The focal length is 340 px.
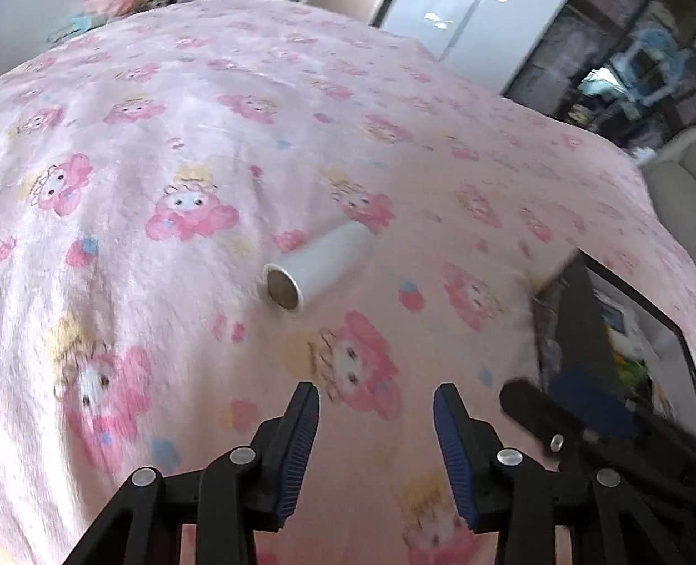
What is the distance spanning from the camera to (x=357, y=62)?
0.708 metres

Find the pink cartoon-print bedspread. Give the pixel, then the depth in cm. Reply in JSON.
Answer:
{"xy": [154, 210], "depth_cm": 26.5}

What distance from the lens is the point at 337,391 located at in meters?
0.241

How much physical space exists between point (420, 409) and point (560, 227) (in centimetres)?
53.4

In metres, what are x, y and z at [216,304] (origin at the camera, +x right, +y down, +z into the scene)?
(-0.097, 0.015, 0.239)

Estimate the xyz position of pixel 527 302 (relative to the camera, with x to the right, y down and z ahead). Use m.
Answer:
(0.234, 0.024, 0.404)

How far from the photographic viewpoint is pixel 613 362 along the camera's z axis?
24.0 cm

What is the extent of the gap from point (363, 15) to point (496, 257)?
73.42 inches

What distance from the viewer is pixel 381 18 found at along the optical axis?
149.9 cm

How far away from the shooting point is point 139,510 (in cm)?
5.2

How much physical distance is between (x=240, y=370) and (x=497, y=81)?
2.011 meters

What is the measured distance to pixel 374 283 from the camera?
0.318 m

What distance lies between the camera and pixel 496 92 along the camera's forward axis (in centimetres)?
160.0

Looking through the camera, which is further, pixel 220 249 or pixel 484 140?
pixel 484 140

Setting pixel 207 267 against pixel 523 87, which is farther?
pixel 523 87

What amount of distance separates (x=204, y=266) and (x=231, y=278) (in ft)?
0.082

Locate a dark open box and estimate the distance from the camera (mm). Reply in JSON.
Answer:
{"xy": [592, 326], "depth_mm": 290}

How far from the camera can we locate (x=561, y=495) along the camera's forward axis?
5.7 centimetres

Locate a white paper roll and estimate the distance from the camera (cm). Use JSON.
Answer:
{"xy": [318, 265], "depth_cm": 26.8}

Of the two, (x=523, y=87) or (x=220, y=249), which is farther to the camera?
(x=523, y=87)
